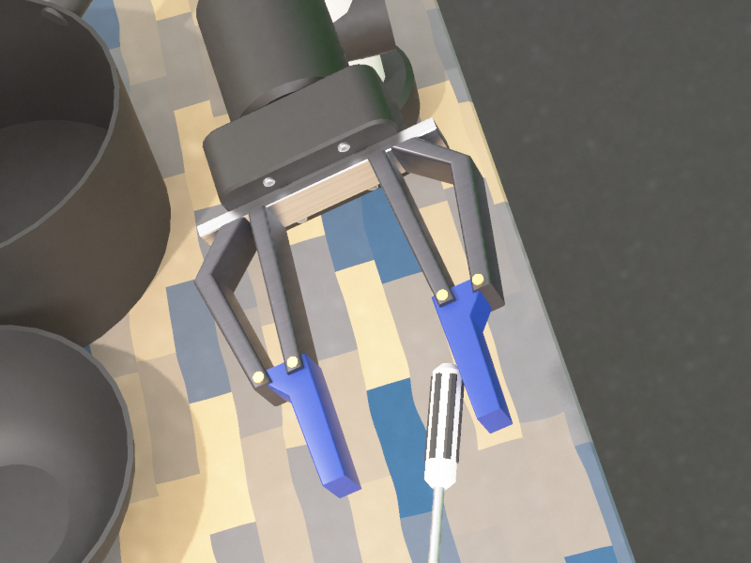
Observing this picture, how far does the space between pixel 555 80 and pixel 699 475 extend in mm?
524

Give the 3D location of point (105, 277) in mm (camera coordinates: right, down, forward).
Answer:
(-154, -2, 919)

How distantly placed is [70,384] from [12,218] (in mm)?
162

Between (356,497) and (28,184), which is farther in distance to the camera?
(28,184)

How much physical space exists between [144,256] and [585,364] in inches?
30.27

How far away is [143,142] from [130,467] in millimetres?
214

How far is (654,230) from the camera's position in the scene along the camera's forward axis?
170.1 centimetres

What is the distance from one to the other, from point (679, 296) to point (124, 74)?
77.2 centimetres

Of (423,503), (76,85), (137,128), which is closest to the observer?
(423,503)

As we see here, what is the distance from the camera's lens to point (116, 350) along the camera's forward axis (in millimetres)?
940

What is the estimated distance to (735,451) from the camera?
154.3cm

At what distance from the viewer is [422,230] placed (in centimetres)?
63.5

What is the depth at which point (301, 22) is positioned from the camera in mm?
679

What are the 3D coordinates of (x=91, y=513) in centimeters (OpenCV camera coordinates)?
(-15.4, 12.6, 87.4)

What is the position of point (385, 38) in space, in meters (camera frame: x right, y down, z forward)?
(0.006, -0.138, 0.912)

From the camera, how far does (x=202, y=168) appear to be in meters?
1.01

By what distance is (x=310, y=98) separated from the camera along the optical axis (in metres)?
0.66

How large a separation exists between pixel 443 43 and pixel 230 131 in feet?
1.28

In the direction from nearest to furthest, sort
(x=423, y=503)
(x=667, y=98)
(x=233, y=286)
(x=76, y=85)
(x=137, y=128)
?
(x=233, y=286), (x=423, y=503), (x=137, y=128), (x=76, y=85), (x=667, y=98)

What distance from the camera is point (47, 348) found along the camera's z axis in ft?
2.89

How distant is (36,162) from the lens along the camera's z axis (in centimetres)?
102.8

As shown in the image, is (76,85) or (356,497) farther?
(76,85)
